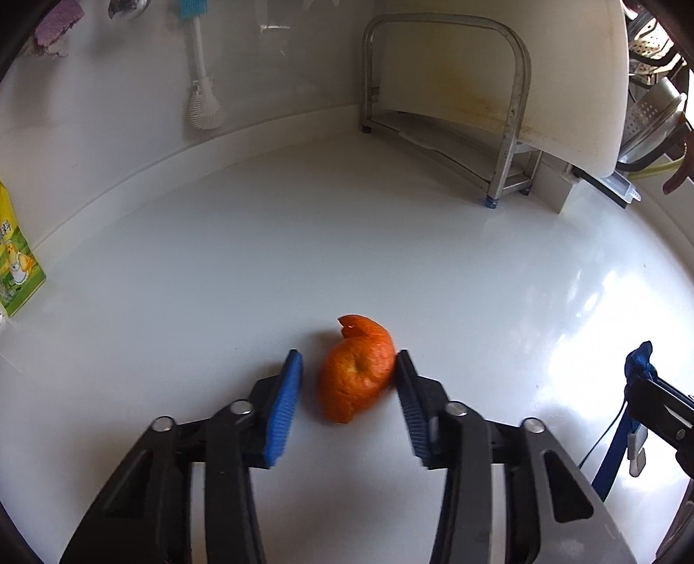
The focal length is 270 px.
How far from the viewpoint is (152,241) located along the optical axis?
0.20m

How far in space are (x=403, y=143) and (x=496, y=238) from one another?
0.582ft

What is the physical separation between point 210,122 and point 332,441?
314 mm

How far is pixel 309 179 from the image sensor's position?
24.6 cm

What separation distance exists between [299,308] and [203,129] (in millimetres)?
252

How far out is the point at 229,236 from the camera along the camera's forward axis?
0.20 meters

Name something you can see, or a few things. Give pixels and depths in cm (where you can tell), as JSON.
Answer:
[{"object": "brush", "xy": [200, 73]}, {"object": "metal rack", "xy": [518, 103], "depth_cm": 13.8}, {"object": "orange peel", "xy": [355, 372], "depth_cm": 10.6}, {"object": "white counter", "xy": [348, 236], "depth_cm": 19.0}]

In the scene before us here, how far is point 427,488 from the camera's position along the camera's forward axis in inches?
3.47

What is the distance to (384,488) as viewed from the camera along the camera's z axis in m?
0.09

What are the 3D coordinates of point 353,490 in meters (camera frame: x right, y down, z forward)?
(0.003, 0.088, 0.090)

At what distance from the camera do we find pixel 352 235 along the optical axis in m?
0.19

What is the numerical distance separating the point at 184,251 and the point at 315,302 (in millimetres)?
123

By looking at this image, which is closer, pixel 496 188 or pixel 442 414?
pixel 442 414

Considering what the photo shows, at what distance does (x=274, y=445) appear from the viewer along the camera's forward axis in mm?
67

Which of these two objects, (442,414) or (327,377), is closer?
(442,414)

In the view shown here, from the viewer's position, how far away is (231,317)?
148 millimetres

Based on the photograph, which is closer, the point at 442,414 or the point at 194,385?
the point at 442,414

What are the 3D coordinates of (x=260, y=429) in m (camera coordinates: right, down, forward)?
(-0.026, 0.044, 0.070)
